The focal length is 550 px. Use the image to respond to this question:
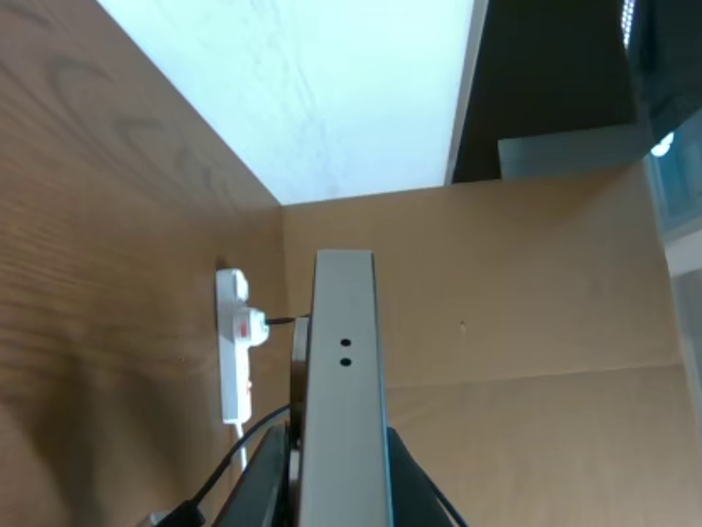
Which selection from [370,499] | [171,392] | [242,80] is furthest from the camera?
[242,80]

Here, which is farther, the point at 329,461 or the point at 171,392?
the point at 171,392

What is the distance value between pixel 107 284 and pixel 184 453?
235 millimetres

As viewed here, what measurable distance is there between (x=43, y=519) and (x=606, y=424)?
98.4 centimetres

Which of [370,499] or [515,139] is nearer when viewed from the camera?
[370,499]

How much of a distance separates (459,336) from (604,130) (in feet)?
1.747

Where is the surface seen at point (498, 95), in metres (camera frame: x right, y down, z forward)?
(0.276, -0.315, 1.025)

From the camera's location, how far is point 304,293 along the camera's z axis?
118.4cm

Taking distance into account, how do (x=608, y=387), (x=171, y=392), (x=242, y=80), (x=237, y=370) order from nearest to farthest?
(x=171, y=392) → (x=242, y=80) → (x=237, y=370) → (x=608, y=387)

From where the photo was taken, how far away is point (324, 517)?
7.1cm

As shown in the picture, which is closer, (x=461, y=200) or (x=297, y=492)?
(x=297, y=492)

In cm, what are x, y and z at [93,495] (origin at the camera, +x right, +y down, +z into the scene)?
(-20.3, 18.3, 43.0)

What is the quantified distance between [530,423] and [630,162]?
56.9 centimetres

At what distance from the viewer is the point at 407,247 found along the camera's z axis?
116.5cm

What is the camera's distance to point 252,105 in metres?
0.751

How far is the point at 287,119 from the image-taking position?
804 millimetres

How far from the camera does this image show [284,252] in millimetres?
1211

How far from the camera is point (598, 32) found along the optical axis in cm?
88.7

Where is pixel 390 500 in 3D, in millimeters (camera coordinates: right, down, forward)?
(5, 30, 69)

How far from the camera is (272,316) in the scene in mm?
1071

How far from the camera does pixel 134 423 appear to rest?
50.2cm

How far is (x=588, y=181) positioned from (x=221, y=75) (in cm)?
80.3

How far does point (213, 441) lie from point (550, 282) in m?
0.734
